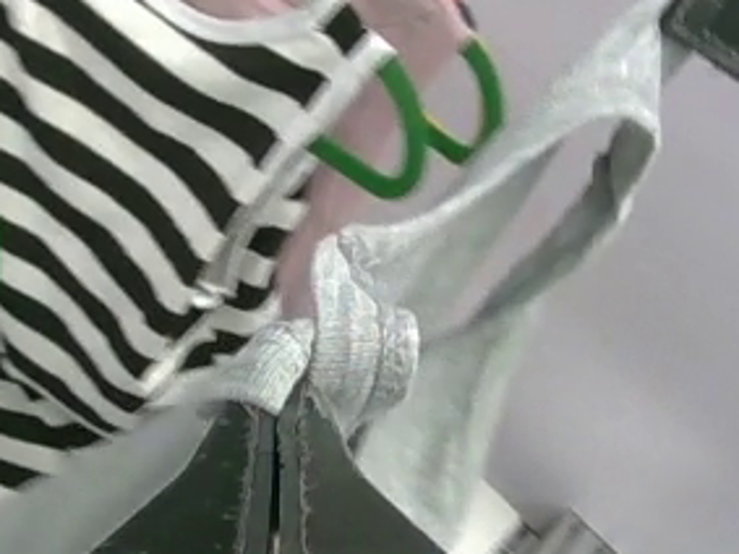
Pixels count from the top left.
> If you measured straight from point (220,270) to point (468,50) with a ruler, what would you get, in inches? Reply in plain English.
Measured in 3D, the distance from point (220,270) to point (468,50) is 7.2 in.
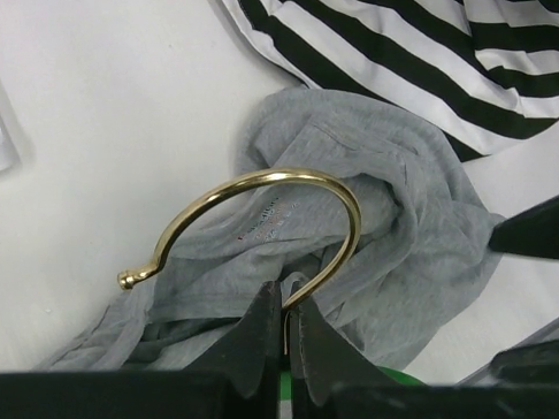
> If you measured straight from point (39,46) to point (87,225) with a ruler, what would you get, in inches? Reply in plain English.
Measured in 3D, the distance from point (39,46) to point (87,225) is 5.0 in.
